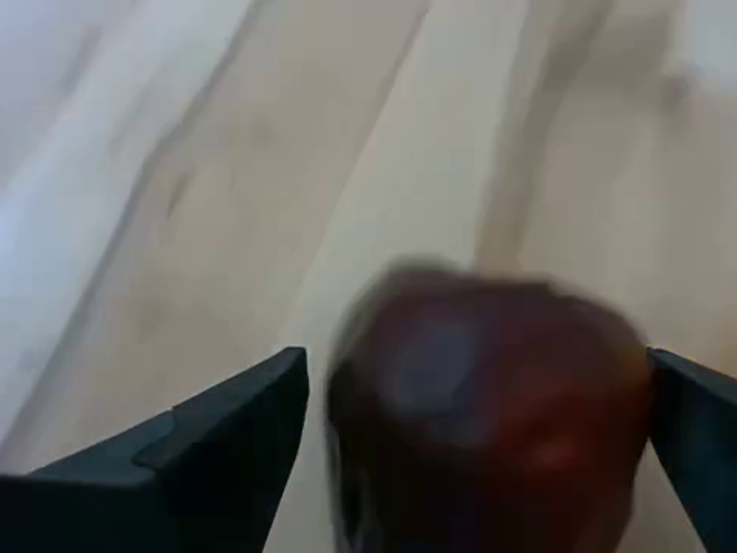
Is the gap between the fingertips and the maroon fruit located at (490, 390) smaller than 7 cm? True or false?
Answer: true
